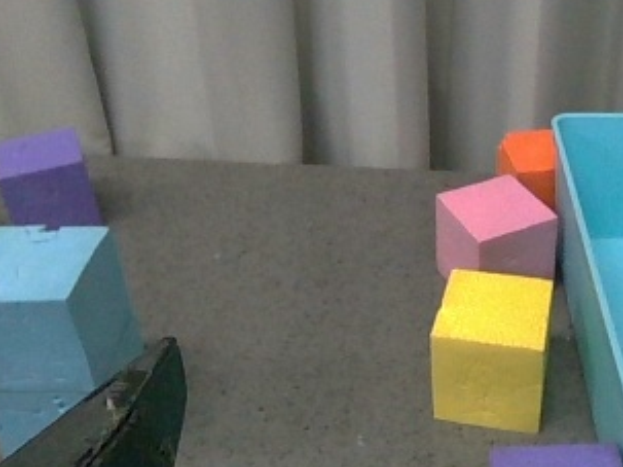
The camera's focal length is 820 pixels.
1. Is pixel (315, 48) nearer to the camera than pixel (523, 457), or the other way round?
pixel (523, 457)
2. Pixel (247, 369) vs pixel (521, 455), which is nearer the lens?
pixel (521, 455)
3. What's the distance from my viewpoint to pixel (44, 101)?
about 72.9 centimeters
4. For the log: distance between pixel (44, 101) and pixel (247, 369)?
about 34.6 centimeters
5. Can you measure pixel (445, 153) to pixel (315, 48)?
about 15.2 centimeters
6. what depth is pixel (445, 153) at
about 74.1 centimeters
